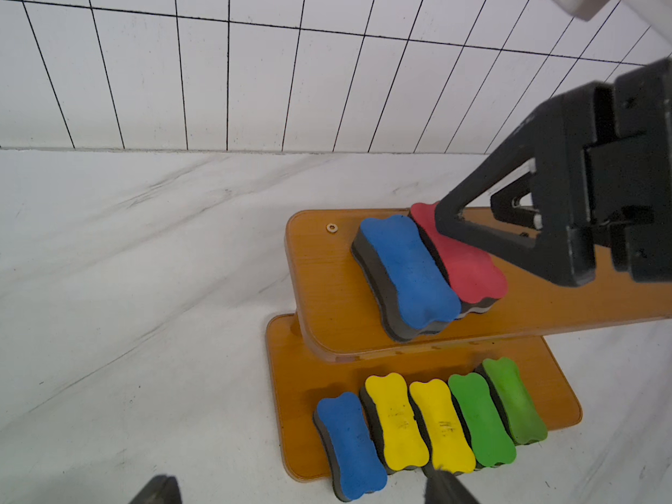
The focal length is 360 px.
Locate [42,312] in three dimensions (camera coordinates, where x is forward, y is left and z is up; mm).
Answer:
(286, 255, -49)

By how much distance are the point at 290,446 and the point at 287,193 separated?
10.78 inches

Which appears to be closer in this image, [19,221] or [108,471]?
[108,471]

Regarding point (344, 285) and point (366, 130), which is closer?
point (344, 285)

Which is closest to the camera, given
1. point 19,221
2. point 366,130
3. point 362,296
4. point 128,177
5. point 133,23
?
point 362,296

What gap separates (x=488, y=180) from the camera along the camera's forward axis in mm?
176

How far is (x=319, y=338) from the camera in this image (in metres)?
0.19

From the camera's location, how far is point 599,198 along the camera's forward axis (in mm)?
138

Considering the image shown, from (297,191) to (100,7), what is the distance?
25.8 cm

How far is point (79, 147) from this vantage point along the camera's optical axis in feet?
1.38

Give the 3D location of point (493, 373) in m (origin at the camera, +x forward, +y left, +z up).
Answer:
(0.343, -0.140, -0.104)

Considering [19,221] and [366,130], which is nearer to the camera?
[19,221]

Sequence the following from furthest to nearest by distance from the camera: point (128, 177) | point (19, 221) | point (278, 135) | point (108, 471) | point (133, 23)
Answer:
point (278, 135) > point (128, 177) > point (133, 23) > point (19, 221) > point (108, 471)

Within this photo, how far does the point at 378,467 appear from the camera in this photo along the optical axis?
26.5 centimetres

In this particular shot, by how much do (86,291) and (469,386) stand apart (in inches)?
13.86

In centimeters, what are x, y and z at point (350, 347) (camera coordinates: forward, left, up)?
(19.3, -0.7, -4.8)

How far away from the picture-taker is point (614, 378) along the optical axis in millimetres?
422

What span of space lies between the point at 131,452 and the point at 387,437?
0.639ft

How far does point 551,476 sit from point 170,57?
53.2 cm

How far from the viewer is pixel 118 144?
1.425ft

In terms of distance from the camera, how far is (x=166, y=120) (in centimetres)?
43.3

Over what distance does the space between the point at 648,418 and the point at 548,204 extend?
389mm

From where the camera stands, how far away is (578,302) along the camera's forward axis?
25.4cm
